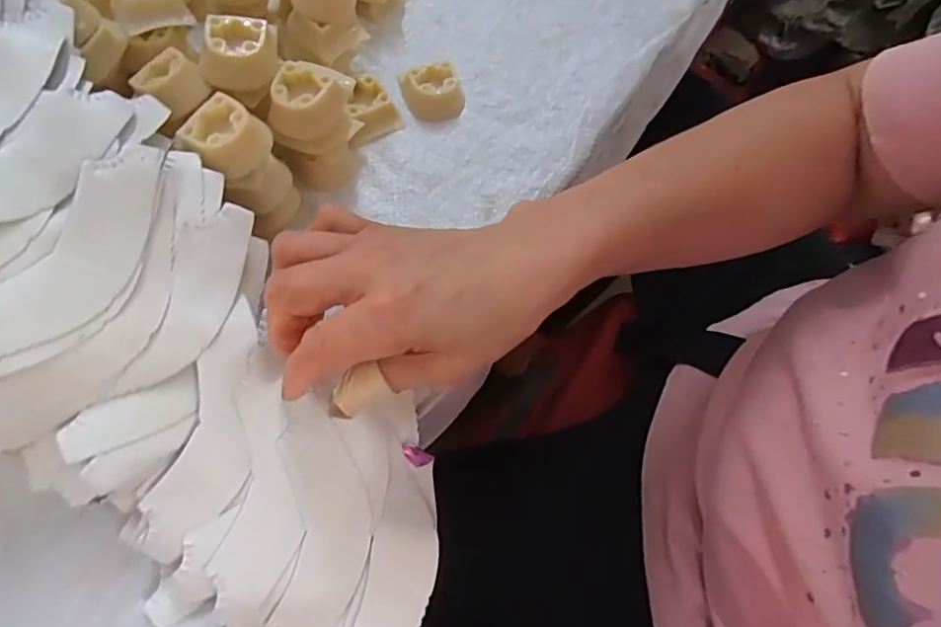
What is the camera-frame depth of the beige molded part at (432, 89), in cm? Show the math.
Edge pixels: (401, 93), (464, 93)
Actual span across the line of sight ≈ 4.1 cm
Apparent span = 464 - 401 = 63 px
Focal length ≈ 560 px
Distance from the camera = focal length * actual span / apparent span = 560 * 4.1 / 63 = 36.4 cm
